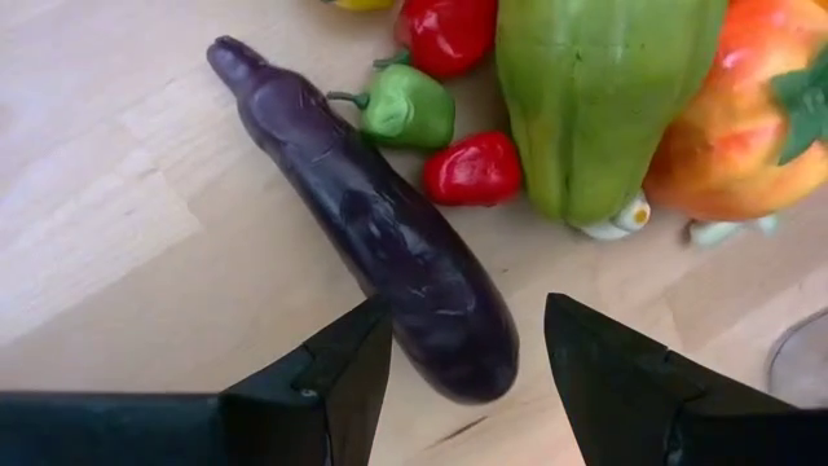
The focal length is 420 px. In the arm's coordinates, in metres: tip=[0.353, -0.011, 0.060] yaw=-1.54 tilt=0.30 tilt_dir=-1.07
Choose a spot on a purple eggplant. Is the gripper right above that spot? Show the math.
Purple eggplant: pixel (375, 221)
Going straight down, the gripper lands at: (436, 288)
Error right in the picture ≈ -0.016 m
Error up in the picture ≈ 0.020 m
Picture right, in the arm's axes = (cos(yaw), sin(yaw)) = (cos(-1.54), sin(-1.54)) = (0.031, -1.000)
Picture up, in the arm's axes = (-sin(yaw), cos(yaw)) = (1.000, 0.031)
Move = error right × picture right + error up × picture up = -0.016 × (0.031, -1.000) + 0.020 × (1.000, 0.031) = (0.020, 0.017) m
Target = tip + move = (0.353, -0.011) + (0.020, 0.017) = (0.373, 0.006) m
Length of the move = √(0.020² + 0.017²) = 0.026 m
Lined up (within 0.02 m)? 0.026 ≥ 0.02, so no
